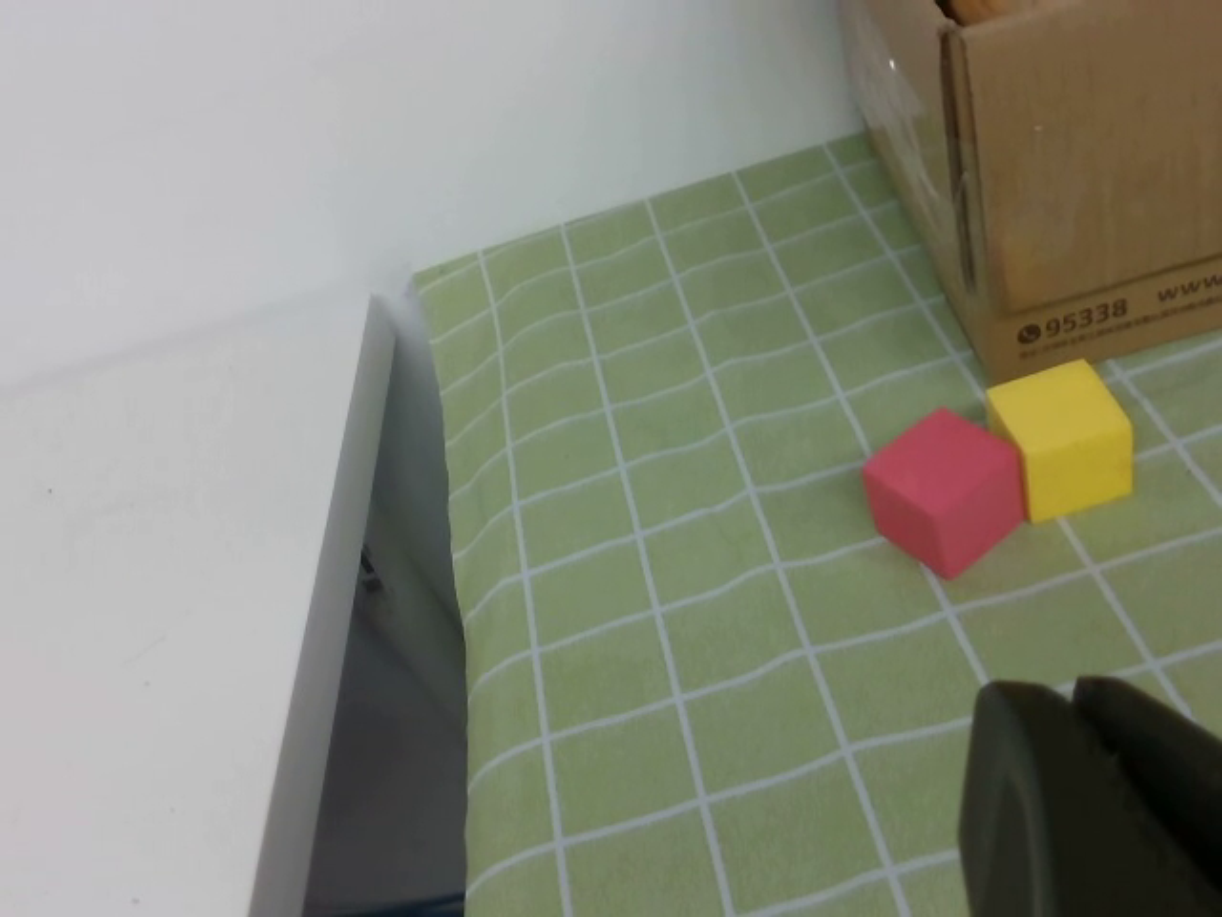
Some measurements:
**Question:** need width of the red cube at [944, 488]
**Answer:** roughly 5.7 cm

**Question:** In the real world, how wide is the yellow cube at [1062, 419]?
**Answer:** roughly 3.8 cm

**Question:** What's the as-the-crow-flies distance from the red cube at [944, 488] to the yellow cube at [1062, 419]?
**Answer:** roughly 5.0 cm

